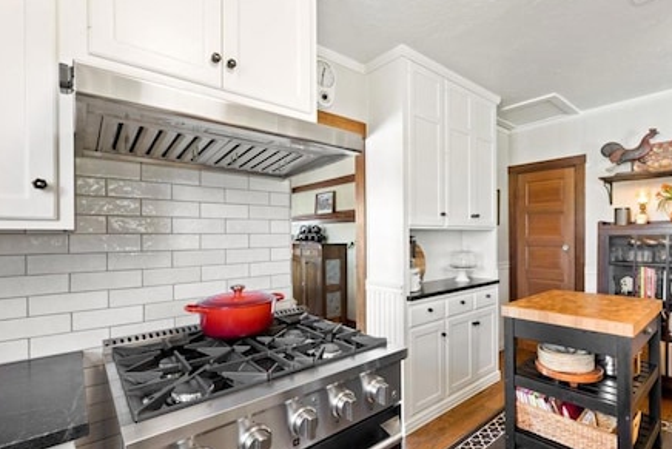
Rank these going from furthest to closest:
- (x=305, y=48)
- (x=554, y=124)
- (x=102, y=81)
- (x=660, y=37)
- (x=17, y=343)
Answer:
(x=554, y=124) > (x=660, y=37) > (x=305, y=48) > (x=17, y=343) > (x=102, y=81)

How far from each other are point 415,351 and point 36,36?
88.0 inches

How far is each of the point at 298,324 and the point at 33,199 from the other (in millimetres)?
901

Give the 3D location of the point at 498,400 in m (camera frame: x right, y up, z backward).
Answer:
(1.27, -1.36, -2.62)

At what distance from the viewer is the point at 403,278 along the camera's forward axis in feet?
7.70

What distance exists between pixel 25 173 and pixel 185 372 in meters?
0.65

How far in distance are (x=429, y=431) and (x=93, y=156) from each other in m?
2.32

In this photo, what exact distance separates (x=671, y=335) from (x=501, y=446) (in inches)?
69.3

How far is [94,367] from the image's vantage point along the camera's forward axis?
1.38m

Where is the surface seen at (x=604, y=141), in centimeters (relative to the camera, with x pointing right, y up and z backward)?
(255, 78, -319)

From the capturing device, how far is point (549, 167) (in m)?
3.56

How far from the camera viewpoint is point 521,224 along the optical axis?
382 centimetres

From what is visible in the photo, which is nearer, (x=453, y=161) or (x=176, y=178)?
(x=176, y=178)

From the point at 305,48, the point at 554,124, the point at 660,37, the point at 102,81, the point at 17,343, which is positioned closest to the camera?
the point at 102,81

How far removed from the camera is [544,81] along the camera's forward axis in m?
2.79

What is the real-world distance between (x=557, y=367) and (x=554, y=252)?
87.0 inches

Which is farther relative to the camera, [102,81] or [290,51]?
[290,51]

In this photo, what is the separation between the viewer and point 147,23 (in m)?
1.24

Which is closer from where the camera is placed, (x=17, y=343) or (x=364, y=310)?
(x=17, y=343)

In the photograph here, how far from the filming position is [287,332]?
142 cm

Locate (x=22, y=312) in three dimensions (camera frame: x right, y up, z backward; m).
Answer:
(-0.96, -0.28, -1.30)

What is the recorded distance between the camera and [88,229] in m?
1.42

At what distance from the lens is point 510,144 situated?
3.96 m
